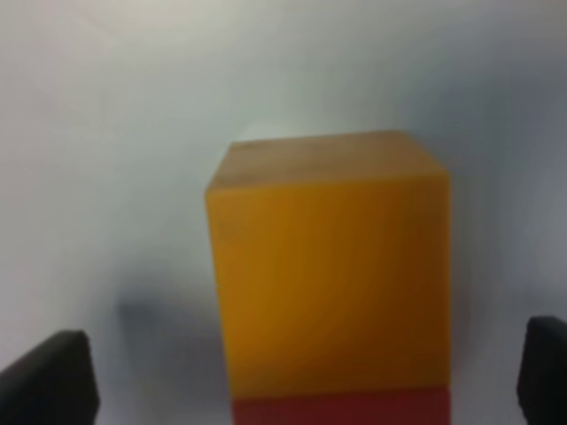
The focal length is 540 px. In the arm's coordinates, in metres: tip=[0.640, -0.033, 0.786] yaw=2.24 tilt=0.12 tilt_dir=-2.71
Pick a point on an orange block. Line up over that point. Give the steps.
Orange block: pixel (330, 225)
Where the gripper would land: (296, 347)
Gap right in the image: about 0.003 m
Gap up in the image: about 0.035 m
Image right, in the arm's axes = (cos(yaw), sin(yaw)) = (cos(2.24), sin(2.24)) = (-0.620, 0.784)
Image up, in the arm's axes = (-sin(yaw), cos(yaw)) = (-0.784, -0.620)
Move = gap right * image right + gap up * image up = 0.003 * (-0.620, 0.784) + 0.035 * (-0.784, -0.620) = (-0.029, -0.019) m
Goal = tip + move = (0.640, -0.033) + (-0.029, -0.019) = (0.611, -0.052) m
Distance to move = sqrt((-0.029)^2 + (-0.019)^2) = 0.035 m
Lined up already (within 0.02 m)? 0.035 >= 0.02, so no
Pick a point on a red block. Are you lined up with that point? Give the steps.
Red block: pixel (412, 406)
Where the gripper would land: (296, 347)
Gap right in the image: about 0.021 m
Gap up in the image: about -0.003 m
Image right, in the arm's axes = (cos(yaw), sin(yaw)) = (cos(2.24), sin(2.24)) = (-0.620, 0.784)
Image up, in the arm's axes = (-sin(yaw), cos(yaw)) = (-0.784, -0.620)
Move = gap right * image right + gap up * image up = 0.021 * (-0.620, 0.784) + (-0.003) * (-0.784, -0.620) = (-0.011, 0.018) m
Goal = tip + move = (0.640, -0.033) + (-0.011, 0.018) = (0.629, -0.015) m
Distance to move = sqrt((-0.011)^2 + 0.018^2) = 0.021 m
Lined up (within 0.02 m)? 0.021 >= 0.02, so no
